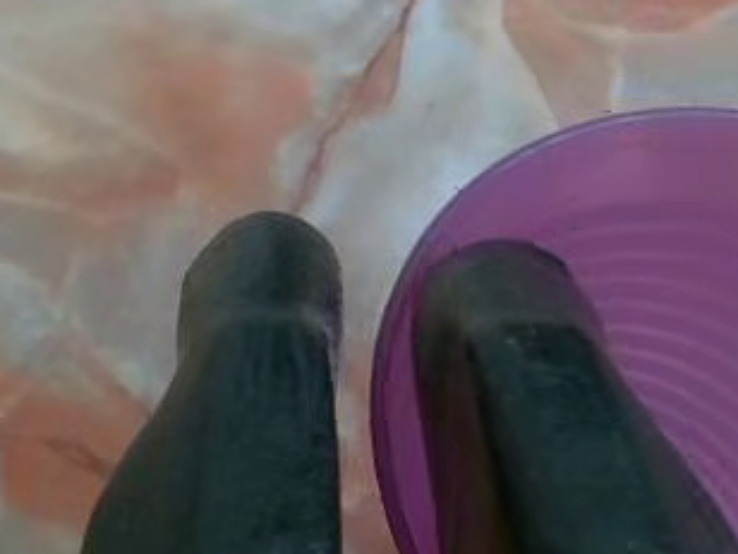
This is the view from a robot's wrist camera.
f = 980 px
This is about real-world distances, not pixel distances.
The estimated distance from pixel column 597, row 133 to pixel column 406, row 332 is 3.7 cm.
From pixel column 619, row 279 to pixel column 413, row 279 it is 2.8 cm.
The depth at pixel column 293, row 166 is 21.6 cm.
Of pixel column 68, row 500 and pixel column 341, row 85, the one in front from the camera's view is pixel column 68, row 500.
